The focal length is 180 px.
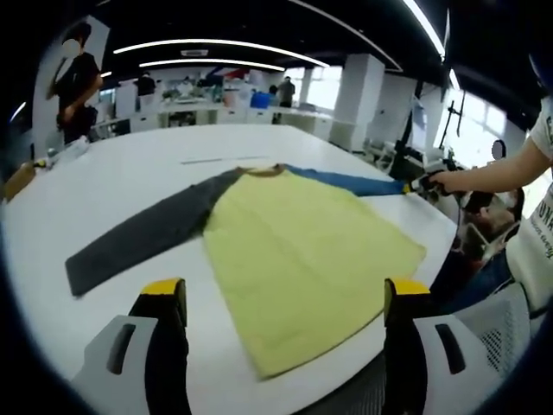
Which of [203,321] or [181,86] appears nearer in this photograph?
[203,321]

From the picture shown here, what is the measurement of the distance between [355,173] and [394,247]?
370 mm

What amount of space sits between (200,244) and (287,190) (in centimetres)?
23.4

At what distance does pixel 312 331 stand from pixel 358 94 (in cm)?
437.4

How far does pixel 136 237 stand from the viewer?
221 millimetres

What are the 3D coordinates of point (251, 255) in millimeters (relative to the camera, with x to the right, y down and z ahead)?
(-46, 71, 246)

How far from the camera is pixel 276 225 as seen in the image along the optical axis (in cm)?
30.9

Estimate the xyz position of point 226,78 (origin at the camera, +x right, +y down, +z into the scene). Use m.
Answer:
(-1.780, -3.910, 4.485)

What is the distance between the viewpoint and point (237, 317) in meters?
0.166

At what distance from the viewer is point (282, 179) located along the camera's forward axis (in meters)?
0.462

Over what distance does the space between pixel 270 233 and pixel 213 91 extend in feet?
18.866

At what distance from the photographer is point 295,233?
30.0 centimetres

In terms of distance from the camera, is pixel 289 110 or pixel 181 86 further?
pixel 181 86

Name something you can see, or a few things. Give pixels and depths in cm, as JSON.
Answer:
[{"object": "garment", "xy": [302, 252], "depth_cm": 26.6}, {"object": "counter", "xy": [130, 164], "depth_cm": 43.2}]

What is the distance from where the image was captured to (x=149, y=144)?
1.949ft

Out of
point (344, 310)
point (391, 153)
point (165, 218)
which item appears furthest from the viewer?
point (391, 153)

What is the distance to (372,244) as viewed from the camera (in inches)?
11.88

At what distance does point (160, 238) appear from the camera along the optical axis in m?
0.233
